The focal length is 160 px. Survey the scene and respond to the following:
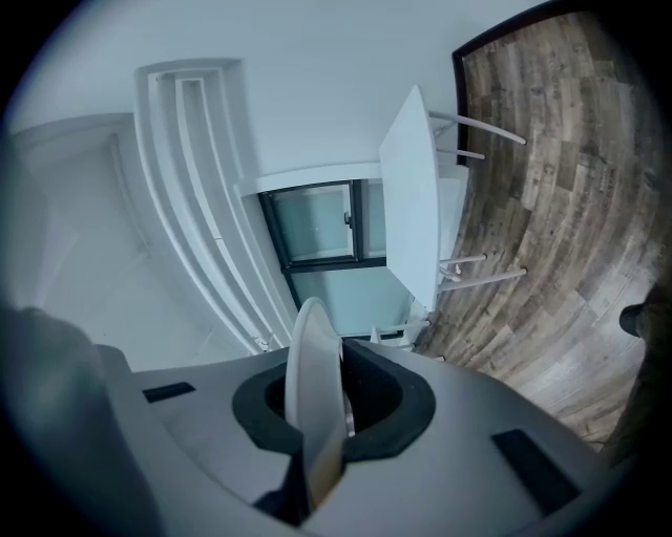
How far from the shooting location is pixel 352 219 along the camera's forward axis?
1453 mm

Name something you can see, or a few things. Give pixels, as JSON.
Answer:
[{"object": "white plate", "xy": [311, 340]}]

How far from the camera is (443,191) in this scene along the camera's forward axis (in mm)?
1198

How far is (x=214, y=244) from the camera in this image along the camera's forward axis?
98.8 cm

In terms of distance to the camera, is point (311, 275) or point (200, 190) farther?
point (311, 275)

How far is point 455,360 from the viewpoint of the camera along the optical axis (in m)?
1.247

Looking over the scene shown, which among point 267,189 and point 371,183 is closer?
point 267,189

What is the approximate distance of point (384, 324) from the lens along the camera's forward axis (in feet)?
8.437

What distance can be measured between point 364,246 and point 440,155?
1.078 m

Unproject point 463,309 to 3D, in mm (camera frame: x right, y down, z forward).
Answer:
(1120, 404, 1180)

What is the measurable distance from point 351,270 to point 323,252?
1.273 feet

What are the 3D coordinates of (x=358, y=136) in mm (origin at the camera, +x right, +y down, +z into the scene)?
(128, -810, 841)

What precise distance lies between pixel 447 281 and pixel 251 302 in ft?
6.608

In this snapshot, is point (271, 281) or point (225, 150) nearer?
point (225, 150)

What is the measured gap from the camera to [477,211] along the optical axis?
0.925m

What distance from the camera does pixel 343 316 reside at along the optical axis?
7.806 feet

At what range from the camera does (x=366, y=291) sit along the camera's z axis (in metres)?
2.061

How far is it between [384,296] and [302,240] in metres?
1.337
